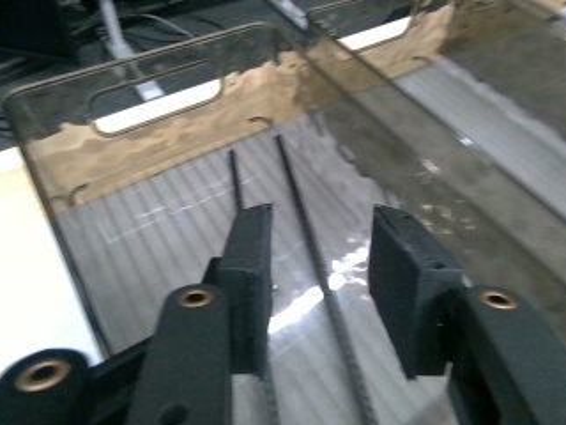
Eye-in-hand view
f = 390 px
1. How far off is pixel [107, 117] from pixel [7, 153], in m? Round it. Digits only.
0.11
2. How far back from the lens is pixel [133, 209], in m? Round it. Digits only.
0.24
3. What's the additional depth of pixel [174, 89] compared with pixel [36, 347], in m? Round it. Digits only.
0.05
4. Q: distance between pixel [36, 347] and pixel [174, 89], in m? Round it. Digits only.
0.16
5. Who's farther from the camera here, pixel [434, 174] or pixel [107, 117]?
pixel [107, 117]
